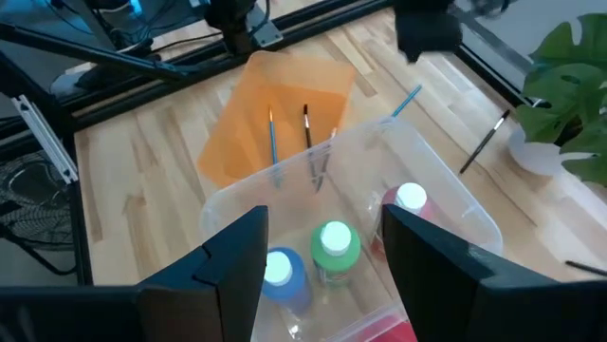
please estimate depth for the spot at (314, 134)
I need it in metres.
0.536m
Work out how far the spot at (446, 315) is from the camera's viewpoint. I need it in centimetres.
6.9cm
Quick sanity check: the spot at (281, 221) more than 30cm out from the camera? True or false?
True
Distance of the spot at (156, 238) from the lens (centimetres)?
46.5cm
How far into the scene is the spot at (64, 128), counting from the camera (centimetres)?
56.1cm
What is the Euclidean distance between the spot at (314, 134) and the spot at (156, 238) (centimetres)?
30.2cm
